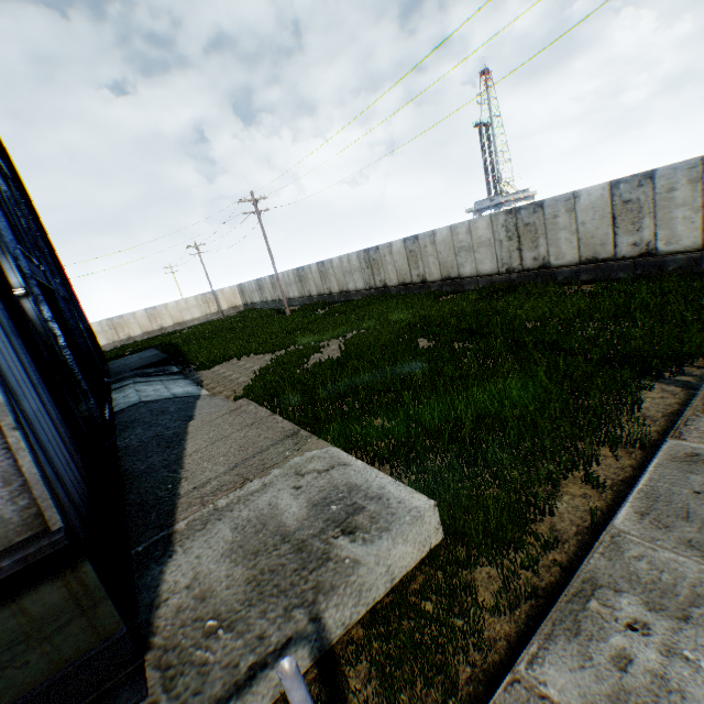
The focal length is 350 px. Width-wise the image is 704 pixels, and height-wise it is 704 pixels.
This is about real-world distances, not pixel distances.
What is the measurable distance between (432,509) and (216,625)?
2.45 metres

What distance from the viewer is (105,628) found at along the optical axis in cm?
298

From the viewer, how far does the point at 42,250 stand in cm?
1494

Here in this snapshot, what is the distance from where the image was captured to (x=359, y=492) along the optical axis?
461cm

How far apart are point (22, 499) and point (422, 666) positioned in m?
3.56

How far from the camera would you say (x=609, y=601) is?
123 inches

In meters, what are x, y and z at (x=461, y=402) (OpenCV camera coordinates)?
(2.20, 1.01, 7.07)

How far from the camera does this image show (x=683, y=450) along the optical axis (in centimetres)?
455

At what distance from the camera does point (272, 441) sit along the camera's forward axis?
21.9ft

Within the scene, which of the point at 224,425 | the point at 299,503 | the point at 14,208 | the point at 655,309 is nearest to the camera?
the point at 299,503

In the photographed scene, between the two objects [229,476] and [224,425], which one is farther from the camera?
[224,425]

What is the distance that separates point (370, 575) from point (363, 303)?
68.0 feet

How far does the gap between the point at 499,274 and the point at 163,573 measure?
17.8 meters

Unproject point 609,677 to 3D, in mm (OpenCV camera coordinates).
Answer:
(1929, 2431, 2633)

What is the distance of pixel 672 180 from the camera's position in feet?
38.2

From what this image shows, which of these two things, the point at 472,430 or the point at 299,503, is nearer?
the point at 299,503

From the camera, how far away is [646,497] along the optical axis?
4023 millimetres

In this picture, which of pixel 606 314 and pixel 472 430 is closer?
pixel 472 430

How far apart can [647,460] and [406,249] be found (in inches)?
746

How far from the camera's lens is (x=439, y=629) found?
336 cm

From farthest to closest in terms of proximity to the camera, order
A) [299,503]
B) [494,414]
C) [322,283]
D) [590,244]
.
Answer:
1. [322,283]
2. [590,244]
3. [494,414]
4. [299,503]

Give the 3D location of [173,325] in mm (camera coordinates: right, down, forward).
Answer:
(-23105, -3484, 45500)

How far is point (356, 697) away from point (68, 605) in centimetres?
252
